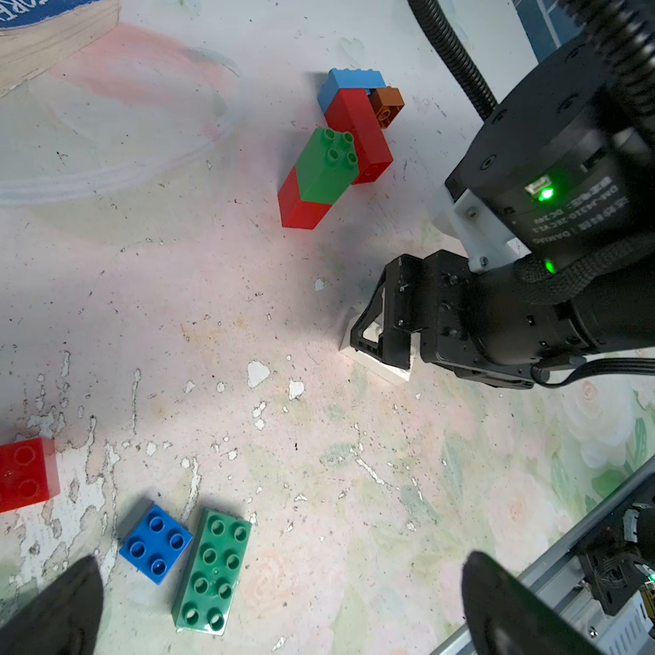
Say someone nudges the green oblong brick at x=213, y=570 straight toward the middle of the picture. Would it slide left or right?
right
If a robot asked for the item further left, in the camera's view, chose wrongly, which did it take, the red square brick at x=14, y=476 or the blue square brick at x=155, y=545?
the blue square brick
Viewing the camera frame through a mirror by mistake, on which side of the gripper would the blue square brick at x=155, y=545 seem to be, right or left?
right
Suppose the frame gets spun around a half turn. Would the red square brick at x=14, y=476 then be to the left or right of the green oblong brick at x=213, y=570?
right
